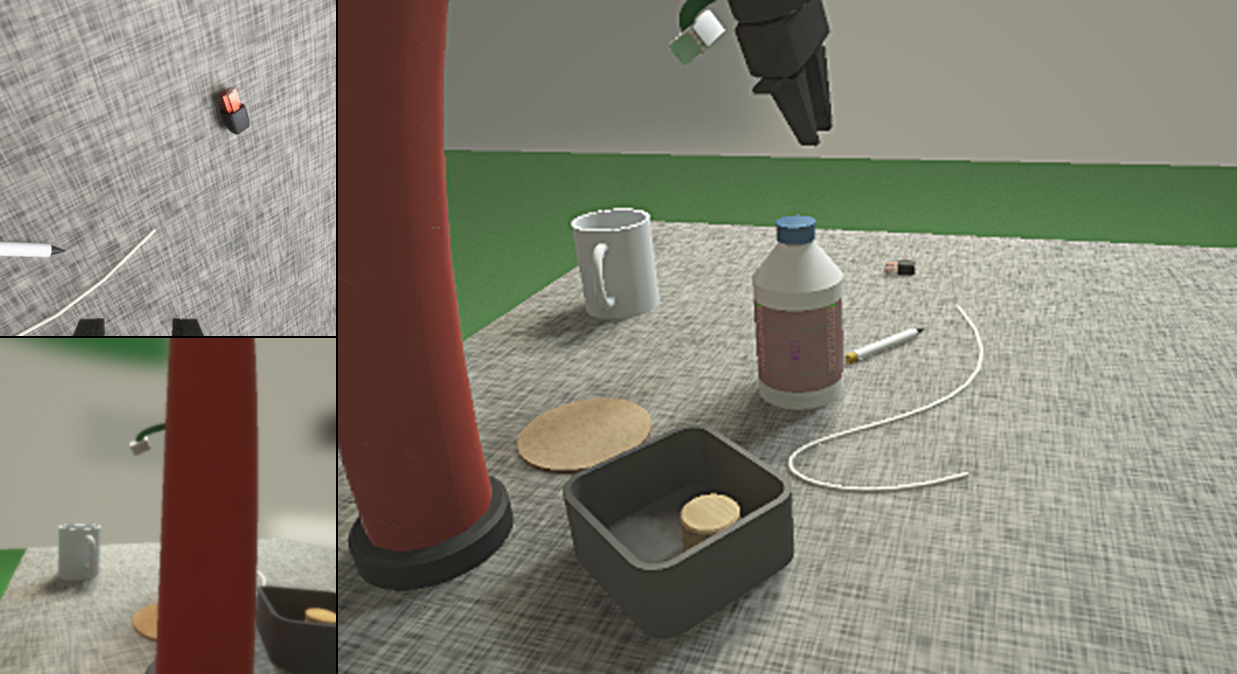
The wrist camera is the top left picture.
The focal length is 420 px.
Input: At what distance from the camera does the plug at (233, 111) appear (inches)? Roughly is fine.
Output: 12 in
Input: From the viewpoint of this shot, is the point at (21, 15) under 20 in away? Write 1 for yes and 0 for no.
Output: 1
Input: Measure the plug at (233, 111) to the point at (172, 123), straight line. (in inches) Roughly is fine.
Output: 2 in
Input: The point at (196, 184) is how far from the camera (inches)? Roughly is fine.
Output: 13 in
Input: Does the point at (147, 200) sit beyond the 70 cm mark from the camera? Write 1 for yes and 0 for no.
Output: 0
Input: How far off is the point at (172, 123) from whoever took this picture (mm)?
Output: 306 mm
